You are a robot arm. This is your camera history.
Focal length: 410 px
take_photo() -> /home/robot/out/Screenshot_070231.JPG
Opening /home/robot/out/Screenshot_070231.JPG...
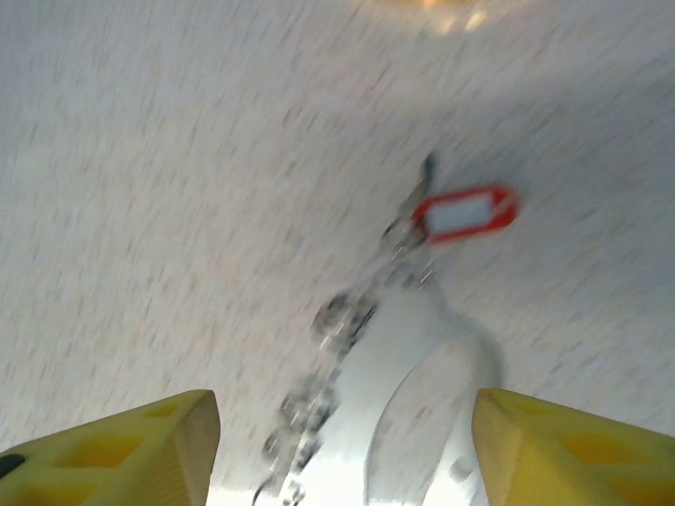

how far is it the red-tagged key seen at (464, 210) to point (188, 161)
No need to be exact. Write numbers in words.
Seven inches

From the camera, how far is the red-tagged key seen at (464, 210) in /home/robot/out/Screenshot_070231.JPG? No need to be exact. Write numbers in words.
Eight inches

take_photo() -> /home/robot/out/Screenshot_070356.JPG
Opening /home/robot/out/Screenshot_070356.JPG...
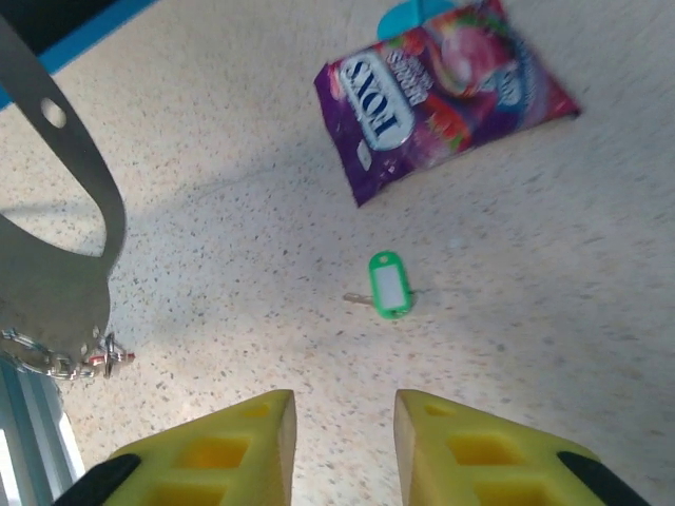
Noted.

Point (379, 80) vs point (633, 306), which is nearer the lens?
Point (633, 306)

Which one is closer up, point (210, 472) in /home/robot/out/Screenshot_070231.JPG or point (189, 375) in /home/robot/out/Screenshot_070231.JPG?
Point (210, 472) in /home/robot/out/Screenshot_070231.JPG

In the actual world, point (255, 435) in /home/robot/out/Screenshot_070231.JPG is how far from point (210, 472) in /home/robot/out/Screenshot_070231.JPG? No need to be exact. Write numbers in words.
Five inches

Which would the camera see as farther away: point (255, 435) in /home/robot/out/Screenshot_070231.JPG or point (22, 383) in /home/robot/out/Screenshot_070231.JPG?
Point (22, 383) in /home/robot/out/Screenshot_070231.JPG

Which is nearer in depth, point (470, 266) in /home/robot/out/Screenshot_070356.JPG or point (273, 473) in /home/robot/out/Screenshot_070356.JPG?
Point (273, 473) in /home/robot/out/Screenshot_070356.JPG

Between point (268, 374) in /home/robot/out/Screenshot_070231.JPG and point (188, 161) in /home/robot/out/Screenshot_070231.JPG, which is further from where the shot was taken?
Point (188, 161) in /home/robot/out/Screenshot_070231.JPG

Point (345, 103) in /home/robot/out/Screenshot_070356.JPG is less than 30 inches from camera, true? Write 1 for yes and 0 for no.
1

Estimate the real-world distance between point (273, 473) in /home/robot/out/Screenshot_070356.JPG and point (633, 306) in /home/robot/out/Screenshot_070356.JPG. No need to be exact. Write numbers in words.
Ten inches

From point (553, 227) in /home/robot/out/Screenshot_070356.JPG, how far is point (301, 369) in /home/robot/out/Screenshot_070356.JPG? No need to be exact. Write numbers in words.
Seven inches

